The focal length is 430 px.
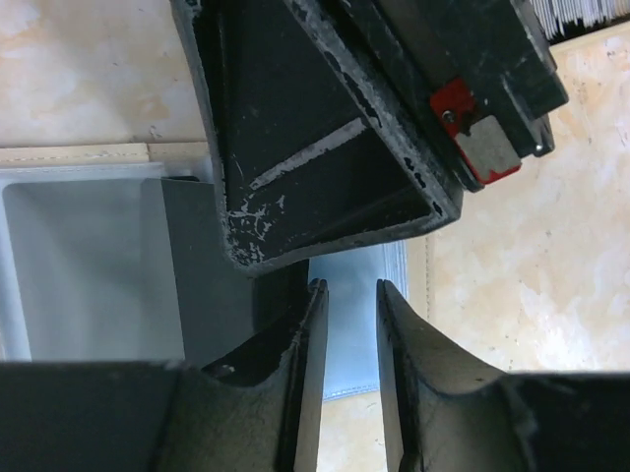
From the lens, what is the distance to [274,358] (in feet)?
0.268

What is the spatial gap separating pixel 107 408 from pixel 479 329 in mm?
184

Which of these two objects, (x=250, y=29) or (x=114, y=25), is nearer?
(x=250, y=29)

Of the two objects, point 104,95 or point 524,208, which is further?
point 524,208

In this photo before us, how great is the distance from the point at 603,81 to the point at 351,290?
0.537 feet

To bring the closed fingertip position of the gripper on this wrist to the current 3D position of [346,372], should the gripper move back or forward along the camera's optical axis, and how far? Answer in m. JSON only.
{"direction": "forward", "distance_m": 0.022}

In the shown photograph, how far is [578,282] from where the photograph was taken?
0.204 metres

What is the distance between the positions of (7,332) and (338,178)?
11.7 centimetres

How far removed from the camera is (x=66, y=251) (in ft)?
0.459

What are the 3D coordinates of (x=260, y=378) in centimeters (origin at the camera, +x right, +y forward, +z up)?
(-0.9, 6.9, -2.3)

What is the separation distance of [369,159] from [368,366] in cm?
11.1

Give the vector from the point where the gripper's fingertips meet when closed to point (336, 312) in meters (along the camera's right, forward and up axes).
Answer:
(-0.004, 0.014, -0.010)

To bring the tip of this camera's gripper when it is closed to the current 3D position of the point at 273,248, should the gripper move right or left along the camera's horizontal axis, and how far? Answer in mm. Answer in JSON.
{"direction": "left", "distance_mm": 24}

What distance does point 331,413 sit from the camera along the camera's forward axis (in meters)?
0.173

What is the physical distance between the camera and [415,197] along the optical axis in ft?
0.272

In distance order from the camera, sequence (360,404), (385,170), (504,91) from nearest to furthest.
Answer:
(504,91) → (385,170) → (360,404)

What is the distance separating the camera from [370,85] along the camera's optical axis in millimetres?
70

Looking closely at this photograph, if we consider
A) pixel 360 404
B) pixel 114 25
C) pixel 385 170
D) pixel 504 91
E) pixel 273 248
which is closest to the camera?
pixel 504 91

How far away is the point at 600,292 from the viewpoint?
8.25 inches

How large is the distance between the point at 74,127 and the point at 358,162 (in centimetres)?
9.9

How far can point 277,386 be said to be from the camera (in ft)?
0.211

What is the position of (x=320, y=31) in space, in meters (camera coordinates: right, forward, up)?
(0.001, 0.069, 0.033)

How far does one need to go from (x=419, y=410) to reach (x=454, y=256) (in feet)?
0.412

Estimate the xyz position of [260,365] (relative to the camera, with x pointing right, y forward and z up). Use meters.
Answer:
(-0.010, 0.078, -0.023)

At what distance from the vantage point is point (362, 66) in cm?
6.9

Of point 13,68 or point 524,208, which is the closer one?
point 13,68

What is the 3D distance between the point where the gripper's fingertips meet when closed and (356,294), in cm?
1.6
